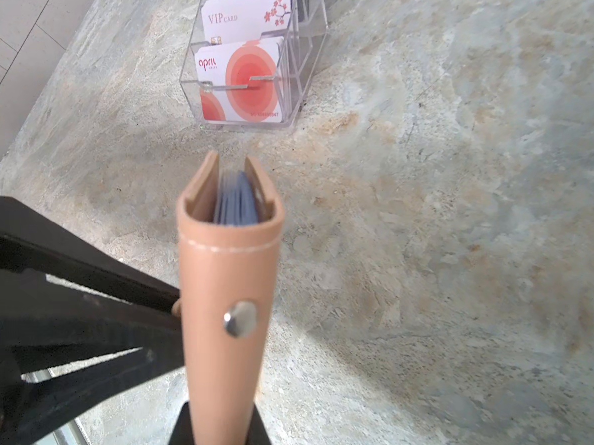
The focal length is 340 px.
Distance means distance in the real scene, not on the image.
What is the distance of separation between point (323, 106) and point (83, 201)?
301mm

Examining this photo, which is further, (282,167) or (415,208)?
(282,167)

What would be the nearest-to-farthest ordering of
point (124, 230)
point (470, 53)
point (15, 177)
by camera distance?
point (470, 53), point (124, 230), point (15, 177)

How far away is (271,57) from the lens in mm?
261

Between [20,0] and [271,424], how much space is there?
74.6cm

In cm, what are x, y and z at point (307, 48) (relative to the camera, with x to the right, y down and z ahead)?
(0.5, -13.2, 28.4)

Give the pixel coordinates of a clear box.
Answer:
(315, 9)

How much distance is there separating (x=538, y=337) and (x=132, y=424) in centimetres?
26.9

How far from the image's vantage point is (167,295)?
125 millimetres

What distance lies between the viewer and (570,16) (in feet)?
0.805

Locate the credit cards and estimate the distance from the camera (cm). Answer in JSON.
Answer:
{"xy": [245, 17], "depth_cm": 27.5}

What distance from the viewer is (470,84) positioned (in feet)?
0.824

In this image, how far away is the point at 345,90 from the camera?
28.5 cm

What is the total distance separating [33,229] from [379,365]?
191 millimetres

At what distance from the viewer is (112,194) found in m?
0.350

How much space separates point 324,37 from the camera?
305 mm

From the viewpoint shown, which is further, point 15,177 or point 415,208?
point 15,177

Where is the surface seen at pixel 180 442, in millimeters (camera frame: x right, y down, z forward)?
(-26, 46, 72)

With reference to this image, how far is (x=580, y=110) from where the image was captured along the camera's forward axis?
226mm
